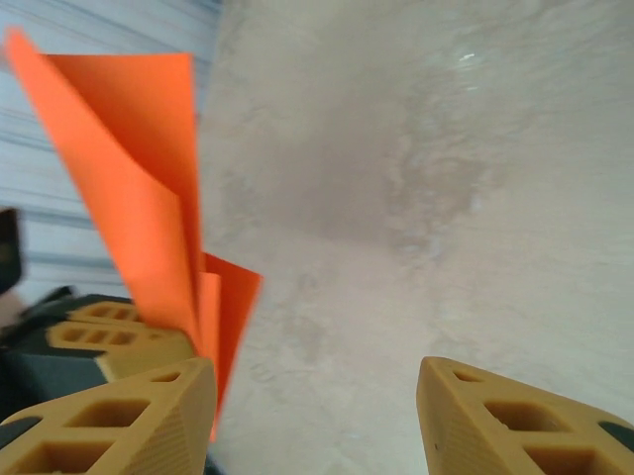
how far sideways is the orange sheet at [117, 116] from the tool tip
I need it in metres. Answer: left 0.086
How much farther forward along the approach axis is the orange sheet than the fingertips (metres)? Leave out the unit. Answer: 0.101
To aim the TCP right at the orange sheet, is that up or down in the image? Answer: up
